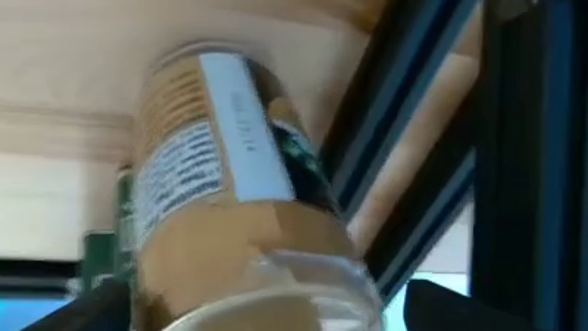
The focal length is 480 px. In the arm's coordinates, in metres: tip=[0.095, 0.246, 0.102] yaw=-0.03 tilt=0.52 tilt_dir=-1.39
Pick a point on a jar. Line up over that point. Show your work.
Jar: pixel (240, 233)
Going straight down, the gripper lands at: (276, 294)
Error right in the picture ≈ -0.007 m
Error up in the picture ≈ 0.010 m
Picture right, in the arm's axes = (cos(yaw), sin(yaw)) = (cos(-0.03), sin(-0.03)) = (1.000, -0.030)
Picture up, in the arm's axes = (-sin(yaw), cos(yaw)) = (0.030, 1.000)
Move = error right × picture right + error up × picture up = -0.007 × (1.000, -0.030) + 0.010 × (0.030, 1.000) = (-0.007, 0.010) m
Target = tip + move = (0.095, 0.246) + (-0.007, 0.010) = (0.088, 0.256) m
Distance to move = √((-0.007)² + 0.010²) = 0.012 m
Lined up before the move (within 0.02 m)? 0.012 < 0.02, so yes
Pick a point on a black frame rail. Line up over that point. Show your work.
Black frame rail: pixel (526, 128)
Going straight down, the gripper lands at: (276, 294)
Error right in the picture ≈ 0.062 m
Error up in the picture ≈ 0.023 m
Picture right, in the arm's axes = (cos(yaw), sin(yaw)) = (cos(-0.03), sin(-0.03)) = (1.000, -0.030)
Picture up, in the arm's axes = (-sin(yaw), cos(yaw)) = (0.030, 1.000)
Move = error right × picture right + error up × picture up = 0.062 × (1.000, -0.030) + 0.023 × (0.030, 1.000) = (0.063, 0.021) m
Target = tip + move = (0.095, 0.246) + (0.063, 0.021) = (0.158, 0.267) m
Distance to move = √(0.063² + 0.021²) = 0.066 m
Lined up before the move (within 0.02 m)? 0.066 ≥ 0.02, so no
